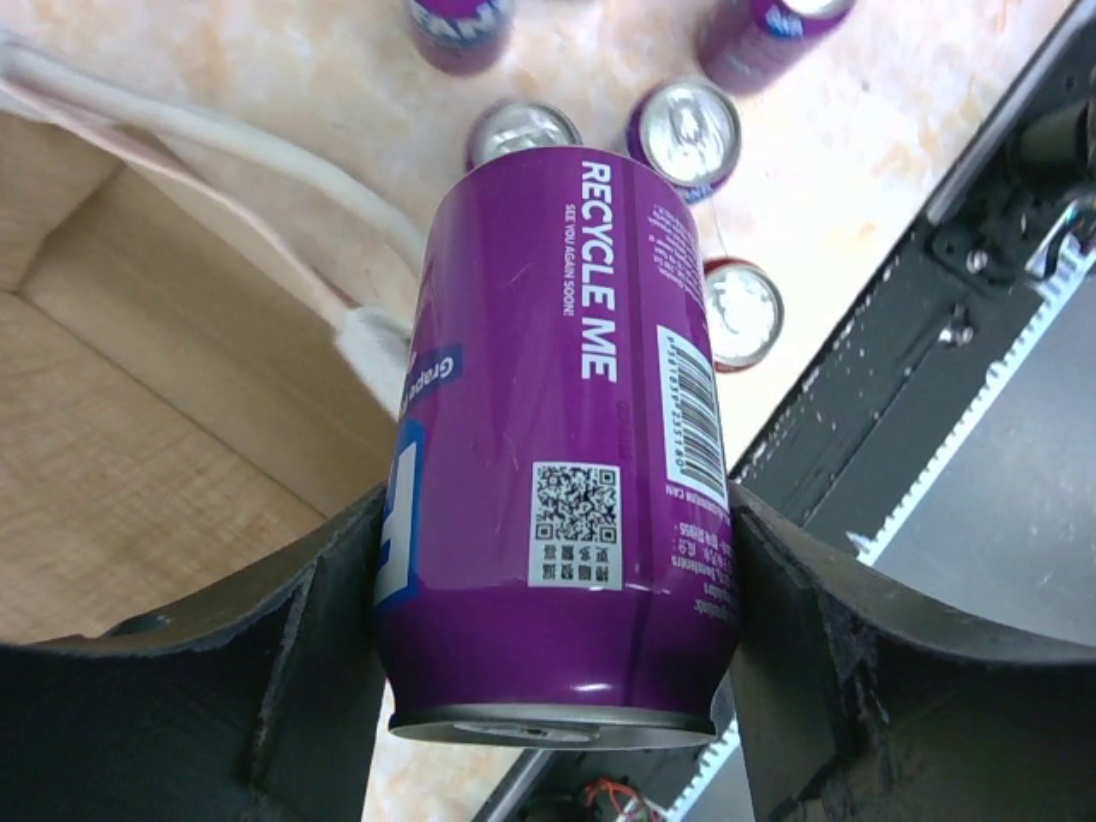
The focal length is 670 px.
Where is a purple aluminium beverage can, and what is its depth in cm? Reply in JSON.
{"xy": [682, 132], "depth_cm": 34.9}
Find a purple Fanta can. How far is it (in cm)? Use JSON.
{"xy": [557, 595], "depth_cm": 9.1}
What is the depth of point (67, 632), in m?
0.274
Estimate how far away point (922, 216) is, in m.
0.481
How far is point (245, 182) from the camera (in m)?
0.439
